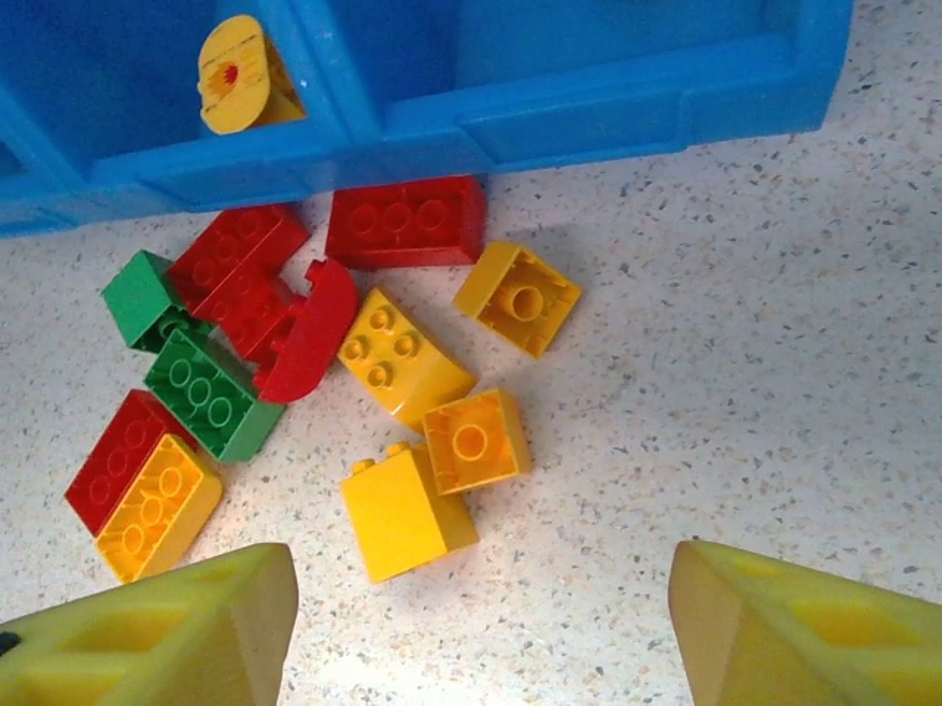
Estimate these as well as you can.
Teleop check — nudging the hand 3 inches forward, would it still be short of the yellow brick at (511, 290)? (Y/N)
Y.
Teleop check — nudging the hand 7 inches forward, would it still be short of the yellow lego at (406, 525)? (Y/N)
N.
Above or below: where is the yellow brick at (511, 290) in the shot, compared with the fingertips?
Above.
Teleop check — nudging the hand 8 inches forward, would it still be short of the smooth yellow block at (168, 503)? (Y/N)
N.
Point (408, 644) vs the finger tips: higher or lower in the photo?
Lower.
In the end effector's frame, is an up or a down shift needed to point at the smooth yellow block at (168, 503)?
down
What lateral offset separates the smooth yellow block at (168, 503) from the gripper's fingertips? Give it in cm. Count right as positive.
-13.9
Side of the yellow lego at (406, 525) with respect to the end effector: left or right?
left
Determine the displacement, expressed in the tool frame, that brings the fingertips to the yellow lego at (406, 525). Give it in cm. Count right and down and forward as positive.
-2.5, +6.7, +8.4
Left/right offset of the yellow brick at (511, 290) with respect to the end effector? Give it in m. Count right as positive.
+0.012
